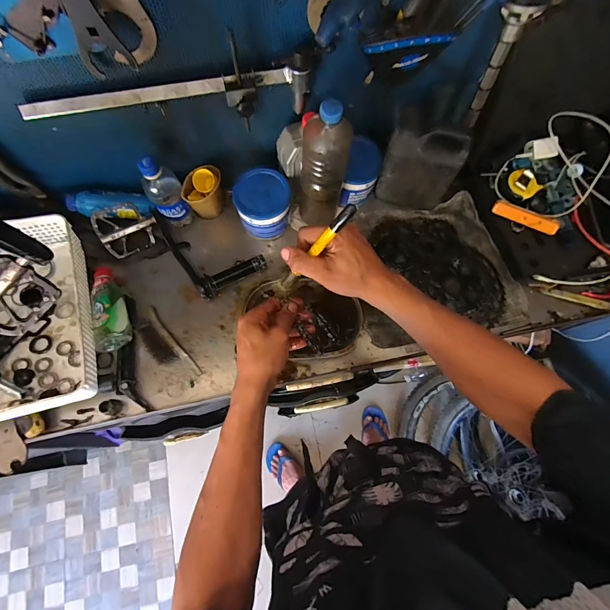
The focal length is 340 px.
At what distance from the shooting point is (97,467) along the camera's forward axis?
133.3cm

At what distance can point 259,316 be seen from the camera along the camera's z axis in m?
0.441

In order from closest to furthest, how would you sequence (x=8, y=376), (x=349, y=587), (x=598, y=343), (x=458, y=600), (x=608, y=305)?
(x=458, y=600), (x=349, y=587), (x=8, y=376), (x=608, y=305), (x=598, y=343)

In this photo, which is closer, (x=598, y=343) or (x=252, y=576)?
(x=252, y=576)

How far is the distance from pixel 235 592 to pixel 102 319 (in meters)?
0.459

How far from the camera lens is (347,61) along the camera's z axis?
502 millimetres

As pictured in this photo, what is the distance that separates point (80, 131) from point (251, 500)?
596 millimetres

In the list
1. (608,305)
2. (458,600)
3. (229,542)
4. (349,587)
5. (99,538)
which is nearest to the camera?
(458,600)

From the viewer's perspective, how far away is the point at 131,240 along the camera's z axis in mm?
658

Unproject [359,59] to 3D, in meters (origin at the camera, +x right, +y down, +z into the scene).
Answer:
(0.081, -0.364, 0.499)

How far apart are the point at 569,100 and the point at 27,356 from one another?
1053 mm

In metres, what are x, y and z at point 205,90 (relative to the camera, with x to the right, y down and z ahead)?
(-0.141, -0.303, 0.476)

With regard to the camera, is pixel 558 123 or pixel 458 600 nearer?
pixel 458 600

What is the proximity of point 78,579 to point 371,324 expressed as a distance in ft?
4.773

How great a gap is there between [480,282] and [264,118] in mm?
489

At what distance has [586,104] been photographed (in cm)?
60.5

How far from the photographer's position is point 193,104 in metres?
0.529

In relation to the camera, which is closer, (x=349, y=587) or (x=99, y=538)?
(x=349, y=587)

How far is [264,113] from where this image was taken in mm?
569

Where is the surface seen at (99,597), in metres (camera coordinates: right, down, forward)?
(-0.728, 1.036, 1.195)

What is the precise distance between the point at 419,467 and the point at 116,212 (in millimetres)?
687

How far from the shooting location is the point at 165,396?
0.589 meters

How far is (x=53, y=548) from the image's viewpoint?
1248mm
